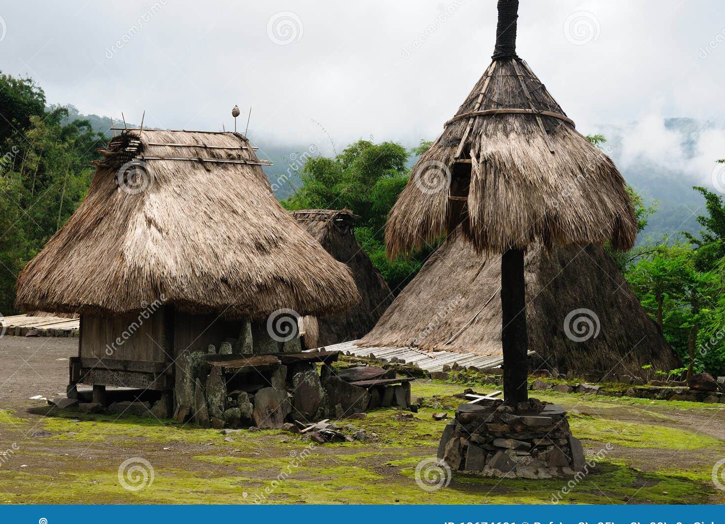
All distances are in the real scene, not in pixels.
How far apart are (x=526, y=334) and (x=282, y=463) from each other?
9.28ft

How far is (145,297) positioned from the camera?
10050 millimetres

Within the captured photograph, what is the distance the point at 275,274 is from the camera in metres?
11.0

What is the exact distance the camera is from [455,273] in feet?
62.9

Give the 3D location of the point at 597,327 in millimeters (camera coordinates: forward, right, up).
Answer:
(16957, 5132, -1437)

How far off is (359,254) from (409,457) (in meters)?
14.5

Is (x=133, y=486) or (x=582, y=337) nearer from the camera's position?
(x=133, y=486)

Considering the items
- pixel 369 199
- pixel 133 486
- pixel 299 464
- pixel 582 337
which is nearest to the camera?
pixel 133 486

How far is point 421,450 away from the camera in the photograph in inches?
350

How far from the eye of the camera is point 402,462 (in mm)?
8062

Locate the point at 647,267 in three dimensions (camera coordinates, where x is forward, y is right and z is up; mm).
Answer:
(21940, 8034, -168)

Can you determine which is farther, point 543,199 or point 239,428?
point 239,428

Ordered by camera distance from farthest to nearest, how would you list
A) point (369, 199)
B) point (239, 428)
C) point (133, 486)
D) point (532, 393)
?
point (369, 199) → point (532, 393) → point (239, 428) → point (133, 486)

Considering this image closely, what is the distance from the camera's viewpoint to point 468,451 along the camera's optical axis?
7.47 meters

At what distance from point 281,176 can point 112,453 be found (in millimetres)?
10645

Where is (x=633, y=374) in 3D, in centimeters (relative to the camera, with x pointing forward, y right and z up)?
(1674, 583, -243)

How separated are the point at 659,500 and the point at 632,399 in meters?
7.11

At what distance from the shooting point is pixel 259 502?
6182 millimetres

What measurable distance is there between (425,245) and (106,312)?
478 cm

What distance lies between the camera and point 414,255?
2616 cm

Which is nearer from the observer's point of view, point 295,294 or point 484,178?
point 484,178

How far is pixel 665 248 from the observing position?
3424 cm

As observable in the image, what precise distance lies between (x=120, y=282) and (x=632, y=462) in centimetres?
658
